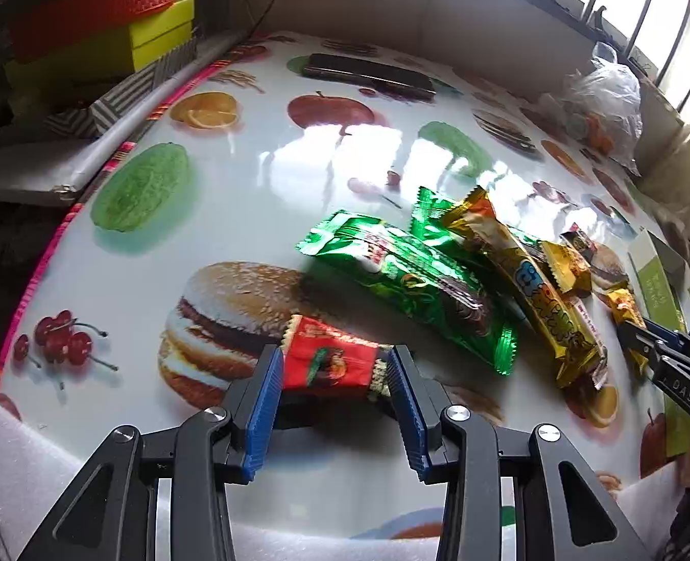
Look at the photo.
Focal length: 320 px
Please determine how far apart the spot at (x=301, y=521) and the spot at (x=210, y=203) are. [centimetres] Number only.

18.4

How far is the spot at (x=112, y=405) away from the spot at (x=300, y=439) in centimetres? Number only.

9.3

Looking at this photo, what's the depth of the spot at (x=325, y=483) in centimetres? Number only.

11.6

